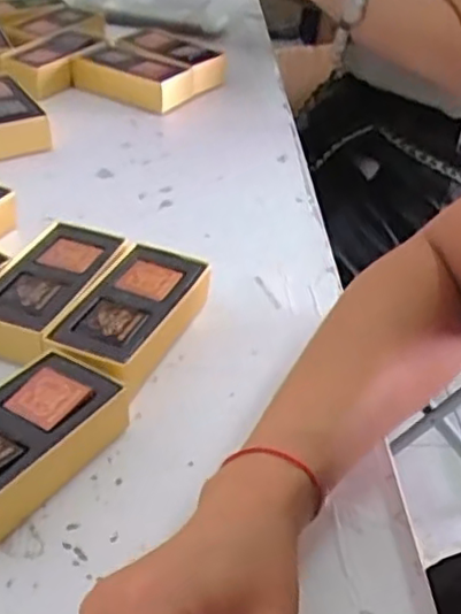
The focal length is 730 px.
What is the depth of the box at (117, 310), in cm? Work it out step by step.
Opposite edges: (177, 253), (89, 365)
Physical span ≈ 8.7 cm
Span in the image = √((177 − 89)² + (365 − 253)²) = 142 px
Distance from the camera = focal length × physical span ÷ span in the image = 730 × 8.7 ÷ 142 = 44.7 cm
